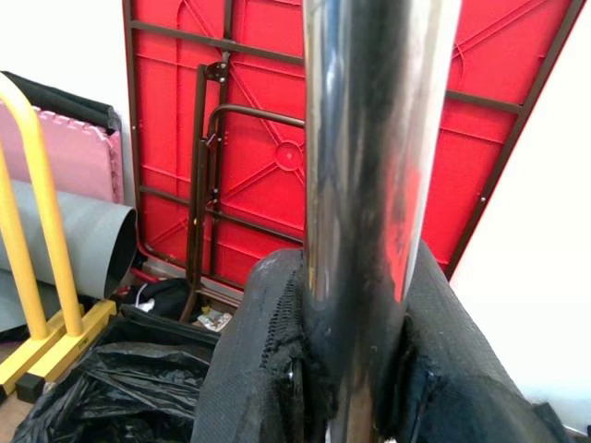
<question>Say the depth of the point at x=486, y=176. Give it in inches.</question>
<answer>Roughly 30.2 in.</answer>
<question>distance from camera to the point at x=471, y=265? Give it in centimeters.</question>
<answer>I'd estimate 92.1 cm.</answer>
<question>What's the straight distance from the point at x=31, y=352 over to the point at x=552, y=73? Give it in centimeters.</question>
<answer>~137.9 cm</answer>
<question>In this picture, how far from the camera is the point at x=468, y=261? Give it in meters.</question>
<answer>Close to 0.918 m.</answer>
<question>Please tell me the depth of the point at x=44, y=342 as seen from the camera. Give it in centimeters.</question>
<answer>Close to 103.3 cm.</answer>
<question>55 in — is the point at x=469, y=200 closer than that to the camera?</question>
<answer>Yep.</answer>
